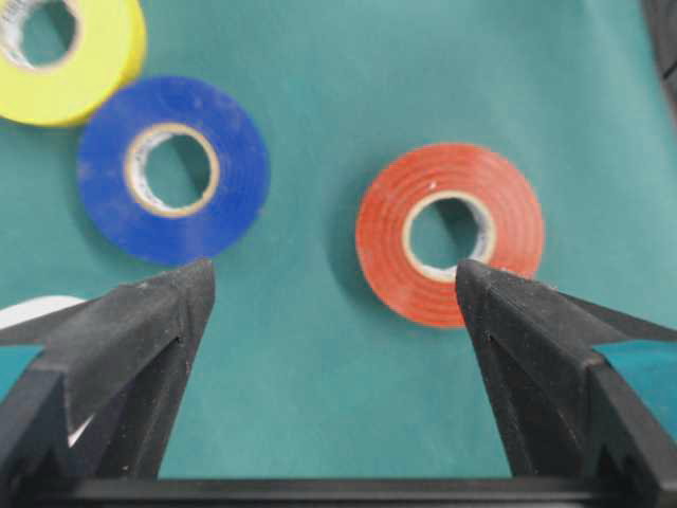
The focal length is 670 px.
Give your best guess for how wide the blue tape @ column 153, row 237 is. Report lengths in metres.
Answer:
~0.075m
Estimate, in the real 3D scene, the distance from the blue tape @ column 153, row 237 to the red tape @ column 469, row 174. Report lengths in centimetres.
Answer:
~12.9cm
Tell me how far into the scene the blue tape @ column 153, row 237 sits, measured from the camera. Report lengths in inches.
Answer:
~10.6in
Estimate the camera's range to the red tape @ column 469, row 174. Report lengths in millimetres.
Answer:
~267mm
